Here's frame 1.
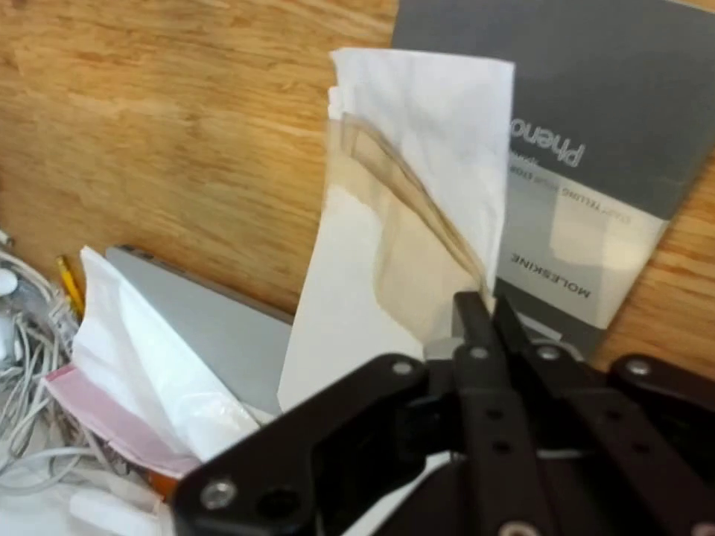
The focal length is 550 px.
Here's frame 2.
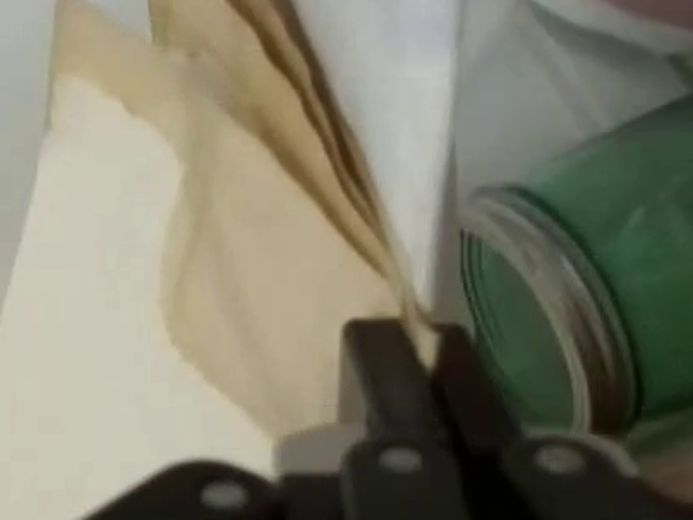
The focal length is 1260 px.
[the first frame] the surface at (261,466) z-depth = 0.092 meters
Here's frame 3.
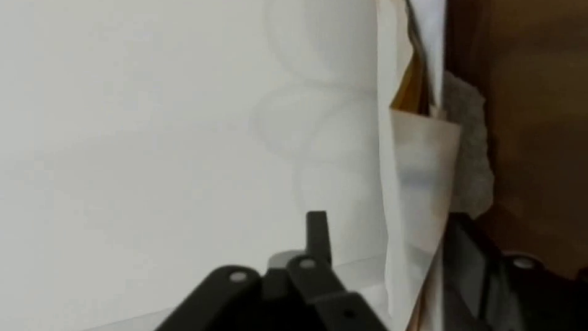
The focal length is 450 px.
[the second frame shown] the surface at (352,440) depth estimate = 0.146 meters
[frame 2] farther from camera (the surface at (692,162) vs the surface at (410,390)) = The surface at (692,162)
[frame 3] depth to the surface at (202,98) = 0.353 meters
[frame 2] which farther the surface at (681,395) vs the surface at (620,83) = The surface at (620,83)
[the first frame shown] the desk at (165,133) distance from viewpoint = 0.342 meters
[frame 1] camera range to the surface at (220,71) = 0.296 meters
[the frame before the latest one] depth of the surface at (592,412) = 0.392 meters
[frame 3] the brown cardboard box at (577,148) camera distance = 0.153 meters
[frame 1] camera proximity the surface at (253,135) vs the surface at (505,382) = The surface at (505,382)
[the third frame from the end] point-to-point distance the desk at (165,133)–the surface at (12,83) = 0.161 meters
